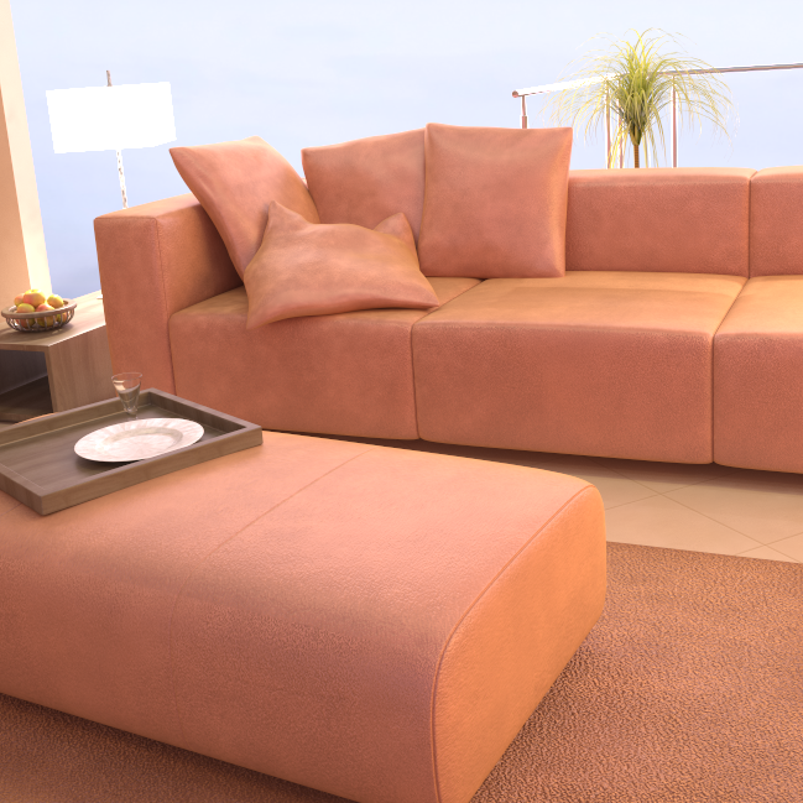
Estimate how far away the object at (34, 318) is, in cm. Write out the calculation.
Endpoints: (1, 315), (76, 307)
Physical size ≈ 24.5 cm
Size in pixels = √((76 − 1)² + (315 − 307)²) = 75 px
Focal length ≈ 1100 px
Depth = focal length × physical size / size in pixels = 1100 × 24.5 / 75 = 359.3 cm
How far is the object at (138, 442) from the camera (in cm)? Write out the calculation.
Endpoints: (74, 450), (204, 429)
Physical size ≈ 24.9 cm
Size in pixels = √((204 − 74)² + (450 − 429)²) = 132 px
Depth = focal length × physical size / size in pixels = 1100 × 24.9 / 132 = 207.5 cm
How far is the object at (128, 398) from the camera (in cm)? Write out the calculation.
Endpoints: (131, 372), (131, 419)
Physical size ≈ 9.6 cm
Size in pixels = 419 − 372 = 47 px
Depth = focal length × physical size / size in pixels = 1100 × 9.6 / 47 = 224.7 cm
